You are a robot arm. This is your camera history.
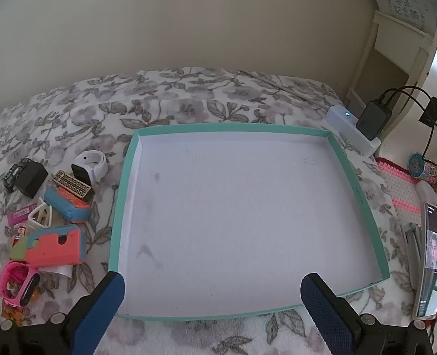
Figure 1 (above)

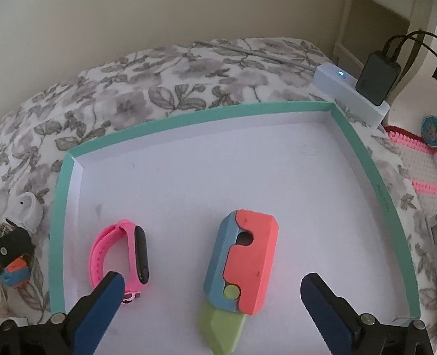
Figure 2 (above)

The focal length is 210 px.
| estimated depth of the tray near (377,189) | 15.8 cm |
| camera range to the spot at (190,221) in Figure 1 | 22.3 cm |
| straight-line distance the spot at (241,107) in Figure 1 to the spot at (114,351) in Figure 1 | 38.0 cm |
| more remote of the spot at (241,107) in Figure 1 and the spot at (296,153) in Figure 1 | the spot at (241,107) in Figure 1 |
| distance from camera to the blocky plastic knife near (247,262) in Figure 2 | 12.9 cm |
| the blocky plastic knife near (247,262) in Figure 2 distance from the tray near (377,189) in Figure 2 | 14.0 cm |
